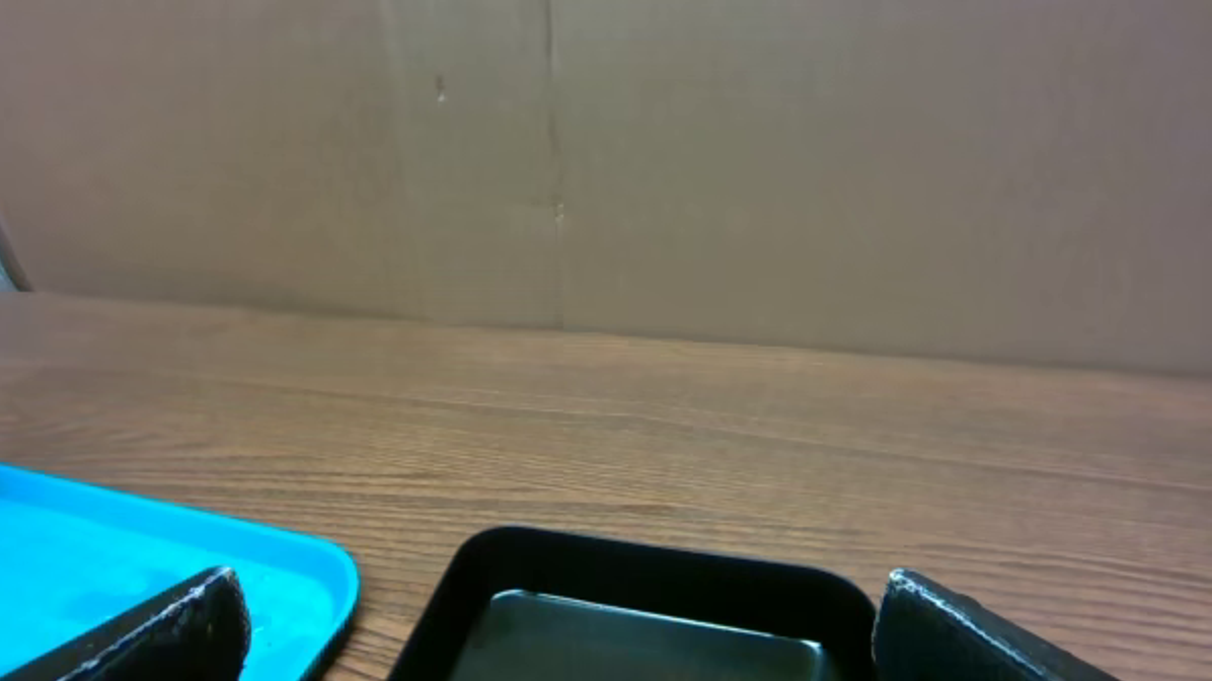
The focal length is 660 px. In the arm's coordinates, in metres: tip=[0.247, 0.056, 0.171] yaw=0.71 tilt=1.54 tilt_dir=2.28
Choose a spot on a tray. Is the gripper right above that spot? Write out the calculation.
Tray: at (47, 550)
Where the gripper would land: below the picture
Offset right in the picture ≈ -0.305 m
Offset up in the picture ≈ 0.220 m
Picture right, in the arm's axes = (cos(yaw), sin(yaw)) = (cos(0.71), sin(0.71)) = (0.758, 0.652)
Picture up, in the arm's axes = (-sin(yaw), cos(yaw)) = (-0.652, 0.758)
Move = offset right * picture right + offset up * picture up = -0.305 * (0.758, 0.652) + 0.220 * (-0.652, 0.758) = (-0.375, -0.032) m
Target = tip + move = (0.247, 0.056) + (-0.375, -0.032) = (-0.128, 0.024) m
Distance to move = sqrt((-0.375)^2 + (-0.032)^2) = 0.376 m
Lined up (within 0.02 m)? 0.376 >= 0.02, so no
